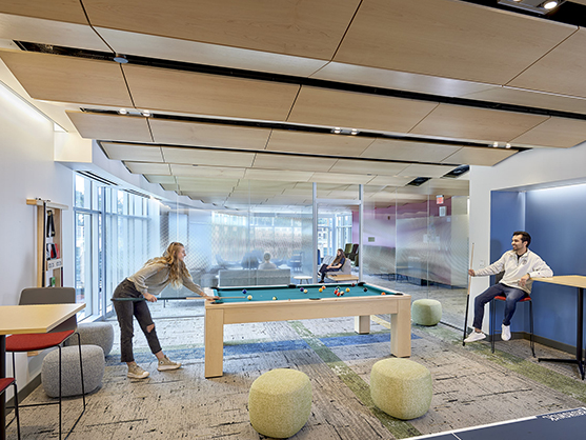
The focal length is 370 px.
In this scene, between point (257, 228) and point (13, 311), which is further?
point (257, 228)

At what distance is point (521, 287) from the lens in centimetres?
463

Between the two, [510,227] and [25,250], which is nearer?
[25,250]

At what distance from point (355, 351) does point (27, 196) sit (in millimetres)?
4188

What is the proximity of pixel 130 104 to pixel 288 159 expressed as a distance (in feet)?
9.02

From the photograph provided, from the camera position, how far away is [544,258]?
17.2 feet

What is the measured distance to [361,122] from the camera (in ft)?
12.9

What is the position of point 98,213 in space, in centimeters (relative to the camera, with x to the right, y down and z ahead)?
(-330, -11, 666)

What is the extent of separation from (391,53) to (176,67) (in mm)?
1753

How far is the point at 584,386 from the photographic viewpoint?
364 centimetres

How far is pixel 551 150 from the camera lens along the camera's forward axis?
468cm

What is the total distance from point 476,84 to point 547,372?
3427 millimetres

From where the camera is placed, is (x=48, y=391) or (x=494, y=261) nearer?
(x=48, y=391)

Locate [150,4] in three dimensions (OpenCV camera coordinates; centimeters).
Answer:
(-77, -117, 214)

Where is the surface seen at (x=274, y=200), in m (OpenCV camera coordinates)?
(-0.36, -0.38, 7.52)

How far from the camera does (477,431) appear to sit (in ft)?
5.30

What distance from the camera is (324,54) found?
253cm

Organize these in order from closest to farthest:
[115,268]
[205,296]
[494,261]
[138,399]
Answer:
[138,399], [205,296], [494,261], [115,268]

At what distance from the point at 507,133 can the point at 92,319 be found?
6879mm

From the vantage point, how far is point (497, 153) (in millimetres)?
5220

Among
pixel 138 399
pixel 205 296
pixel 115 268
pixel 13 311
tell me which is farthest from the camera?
pixel 115 268

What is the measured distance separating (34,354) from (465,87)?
4.84 metres

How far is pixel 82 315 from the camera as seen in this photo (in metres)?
6.41
